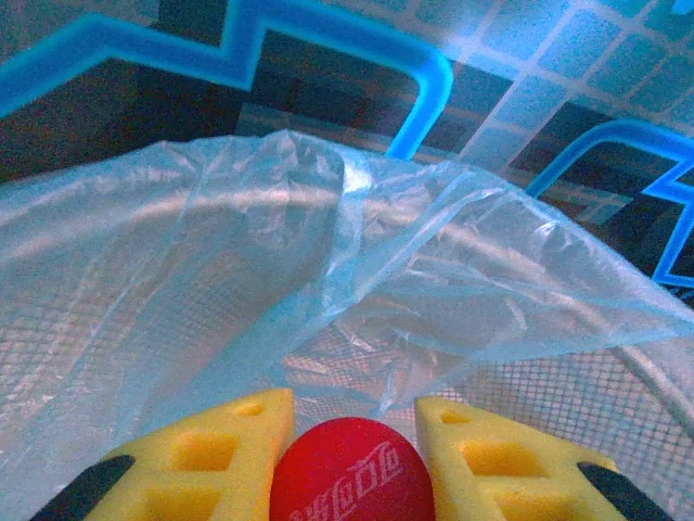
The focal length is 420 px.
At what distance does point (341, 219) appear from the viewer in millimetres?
120

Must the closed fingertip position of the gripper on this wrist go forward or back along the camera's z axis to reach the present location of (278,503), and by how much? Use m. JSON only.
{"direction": "back", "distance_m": 0.025}

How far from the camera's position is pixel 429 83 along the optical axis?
21.8cm

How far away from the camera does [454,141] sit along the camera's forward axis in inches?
10.01

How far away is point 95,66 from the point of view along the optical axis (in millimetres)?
184

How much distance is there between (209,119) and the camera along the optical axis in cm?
21.5

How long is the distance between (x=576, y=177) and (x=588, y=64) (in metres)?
0.095

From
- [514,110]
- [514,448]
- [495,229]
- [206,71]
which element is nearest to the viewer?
[514,448]

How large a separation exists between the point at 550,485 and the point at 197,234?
0.306ft

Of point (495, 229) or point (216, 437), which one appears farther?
point (495, 229)

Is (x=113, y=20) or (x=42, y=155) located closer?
(x=113, y=20)

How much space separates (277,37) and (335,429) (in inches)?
6.80

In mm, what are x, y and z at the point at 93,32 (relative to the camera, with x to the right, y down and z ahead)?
(-105, -94, 172)

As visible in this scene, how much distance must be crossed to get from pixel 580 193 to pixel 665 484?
0.223m

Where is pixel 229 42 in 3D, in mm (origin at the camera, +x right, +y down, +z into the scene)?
(-52, -96, 185)

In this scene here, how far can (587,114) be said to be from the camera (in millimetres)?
252

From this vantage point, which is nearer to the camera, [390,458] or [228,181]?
[390,458]

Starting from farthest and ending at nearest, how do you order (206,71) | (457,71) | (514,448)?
1. (457,71)
2. (206,71)
3. (514,448)

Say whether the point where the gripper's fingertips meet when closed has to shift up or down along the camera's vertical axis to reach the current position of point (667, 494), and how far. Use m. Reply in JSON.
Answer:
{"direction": "down", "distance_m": 0.047}

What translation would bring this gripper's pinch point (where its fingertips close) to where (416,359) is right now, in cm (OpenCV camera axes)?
(2.8, 0.7, 8.1)

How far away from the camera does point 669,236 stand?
0.390 m

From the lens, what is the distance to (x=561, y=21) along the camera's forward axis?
0.659ft

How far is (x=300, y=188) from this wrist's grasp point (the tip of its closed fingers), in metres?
0.061

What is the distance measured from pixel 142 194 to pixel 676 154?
13.72 inches

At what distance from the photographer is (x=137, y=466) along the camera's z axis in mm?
61

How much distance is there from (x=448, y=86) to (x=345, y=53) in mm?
59

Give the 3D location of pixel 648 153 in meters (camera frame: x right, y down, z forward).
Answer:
(0.210, -0.074, 0.291)
